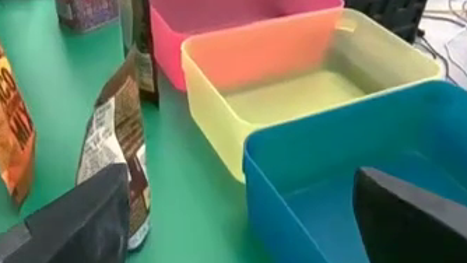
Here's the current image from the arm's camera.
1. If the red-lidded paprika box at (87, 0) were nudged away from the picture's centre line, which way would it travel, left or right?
Left
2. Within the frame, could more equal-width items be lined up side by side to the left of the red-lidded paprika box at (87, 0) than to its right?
No
